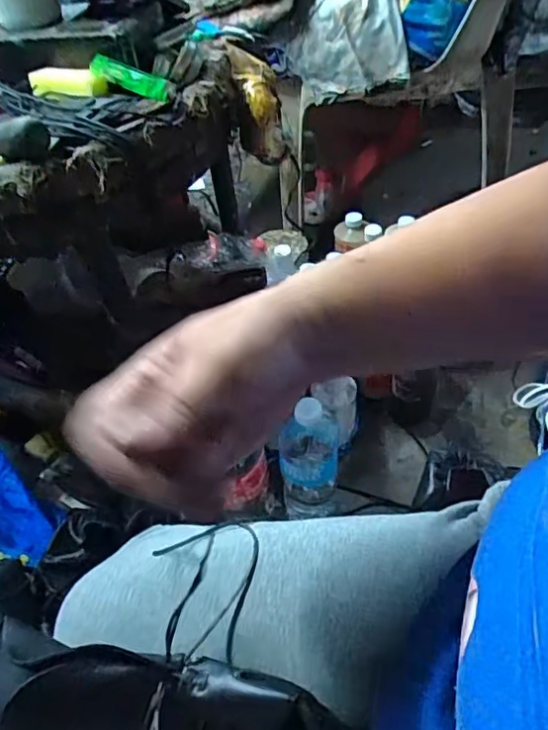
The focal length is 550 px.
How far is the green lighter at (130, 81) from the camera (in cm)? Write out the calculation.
Opposite edges: (90, 63), (170, 94)
Physical span ≈ 8.0 cm
Span in pixels = sqrt((170 - 90)^2 + (94 - 63)^2) = 86 px
Depth = focal length * physical span / span in pixels = 550 * 8.0 / 86 = 51.2 cm
